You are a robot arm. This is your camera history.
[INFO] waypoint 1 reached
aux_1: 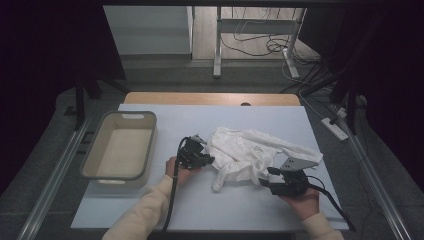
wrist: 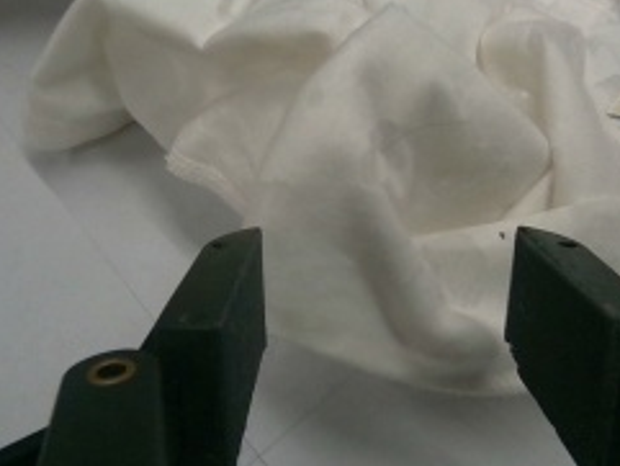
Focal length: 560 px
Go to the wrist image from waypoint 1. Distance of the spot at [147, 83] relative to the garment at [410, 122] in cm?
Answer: 8.3 cm
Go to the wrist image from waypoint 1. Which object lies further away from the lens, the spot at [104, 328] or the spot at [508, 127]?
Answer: the spot at [104, 328]
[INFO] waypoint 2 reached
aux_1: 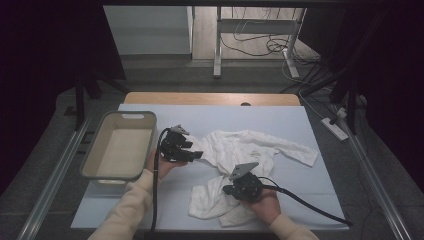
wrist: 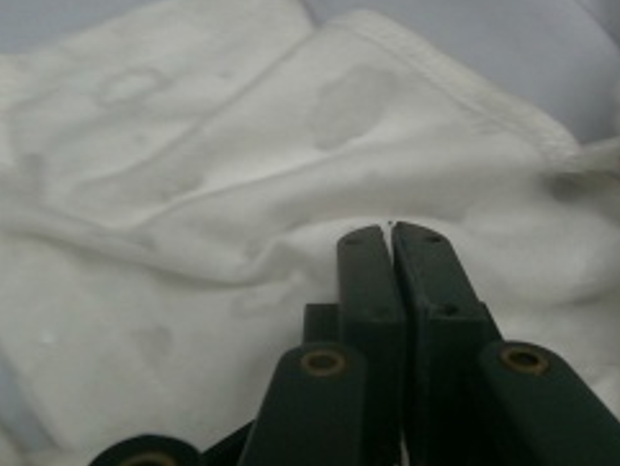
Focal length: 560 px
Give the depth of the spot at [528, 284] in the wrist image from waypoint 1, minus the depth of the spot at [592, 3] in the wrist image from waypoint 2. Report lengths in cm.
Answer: -5.6 cm
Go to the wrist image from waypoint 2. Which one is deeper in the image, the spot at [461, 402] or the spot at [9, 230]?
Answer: the spot at [9, 230]
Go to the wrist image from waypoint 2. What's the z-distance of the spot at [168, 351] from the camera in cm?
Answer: 10.3 cm
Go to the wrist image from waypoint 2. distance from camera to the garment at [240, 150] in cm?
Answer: 12.6 cm
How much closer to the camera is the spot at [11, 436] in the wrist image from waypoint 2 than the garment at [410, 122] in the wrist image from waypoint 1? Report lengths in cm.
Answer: 2.2 cm
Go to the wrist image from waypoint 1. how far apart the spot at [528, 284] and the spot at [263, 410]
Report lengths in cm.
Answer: 8.8 cm
